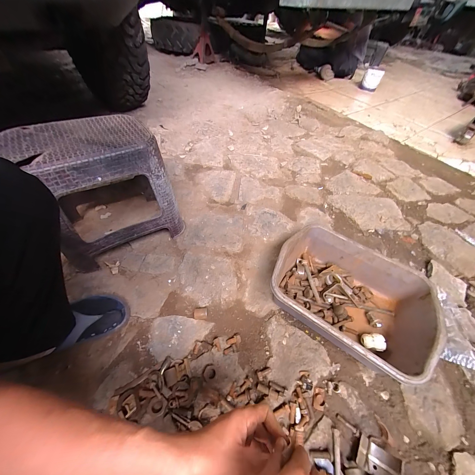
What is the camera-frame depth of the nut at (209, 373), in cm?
42.8
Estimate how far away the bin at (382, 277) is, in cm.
50.1
